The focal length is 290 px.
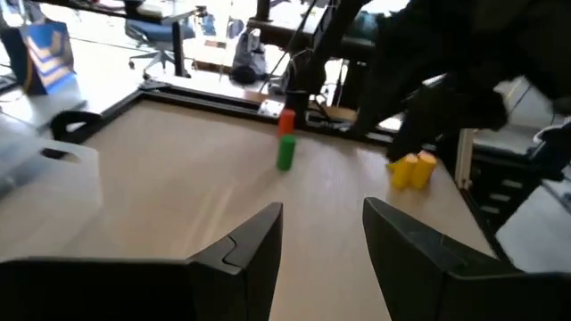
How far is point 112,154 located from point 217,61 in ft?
9.789

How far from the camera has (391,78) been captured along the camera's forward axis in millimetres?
186

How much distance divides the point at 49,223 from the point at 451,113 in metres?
0.471

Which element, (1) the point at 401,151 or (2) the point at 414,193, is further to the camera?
(2) the point at 414,193

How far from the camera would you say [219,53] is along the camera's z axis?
3330mm

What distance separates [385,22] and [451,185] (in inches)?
19.97

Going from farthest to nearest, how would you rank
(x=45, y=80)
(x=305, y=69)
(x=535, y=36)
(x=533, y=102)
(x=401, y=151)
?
(x=533, y=102) > (x=45, y=80) > (x=305, y=69) > (x=401, y=151) > (x=535, y=36)

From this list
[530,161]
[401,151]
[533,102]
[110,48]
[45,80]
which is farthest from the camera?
[110,48]

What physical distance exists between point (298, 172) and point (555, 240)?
214.8 centimetres

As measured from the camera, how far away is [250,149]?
0.580 meters

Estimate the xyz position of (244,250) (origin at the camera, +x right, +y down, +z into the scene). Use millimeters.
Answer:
(-10, 19, 65)

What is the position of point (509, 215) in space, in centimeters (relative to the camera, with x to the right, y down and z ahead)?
(56.3, 13.2, 72.5)

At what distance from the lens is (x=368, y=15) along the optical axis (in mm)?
935

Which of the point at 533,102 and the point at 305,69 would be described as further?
the point at 533,102

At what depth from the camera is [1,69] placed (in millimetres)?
2426

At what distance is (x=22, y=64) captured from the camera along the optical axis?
2.200m

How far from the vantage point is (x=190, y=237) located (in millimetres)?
387

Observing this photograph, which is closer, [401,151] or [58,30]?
[401,151]

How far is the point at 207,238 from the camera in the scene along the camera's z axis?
1.282 feet

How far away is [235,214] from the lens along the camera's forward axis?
0.433m

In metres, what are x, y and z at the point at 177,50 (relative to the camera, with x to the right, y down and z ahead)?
(-0.823, -0.837, 2.127)

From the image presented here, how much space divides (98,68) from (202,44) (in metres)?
1.108

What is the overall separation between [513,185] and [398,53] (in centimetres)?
69.6
